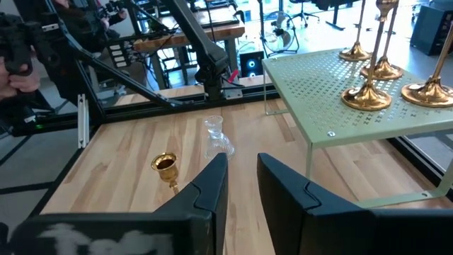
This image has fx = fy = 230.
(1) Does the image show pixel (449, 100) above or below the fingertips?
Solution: Above.
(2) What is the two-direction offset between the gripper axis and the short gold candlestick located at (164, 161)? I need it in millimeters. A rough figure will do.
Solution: 88 millimeters left, then 91 millimeters down.
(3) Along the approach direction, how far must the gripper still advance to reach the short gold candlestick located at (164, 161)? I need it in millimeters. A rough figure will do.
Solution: 165 millimeters.
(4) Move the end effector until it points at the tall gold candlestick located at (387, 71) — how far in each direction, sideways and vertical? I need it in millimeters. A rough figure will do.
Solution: 269 millimeters right, then 5 millimeters up.
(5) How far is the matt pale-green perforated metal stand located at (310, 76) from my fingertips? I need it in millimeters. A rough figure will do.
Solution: 387 millimeters.
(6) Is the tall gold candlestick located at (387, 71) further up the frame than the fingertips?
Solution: Yes.
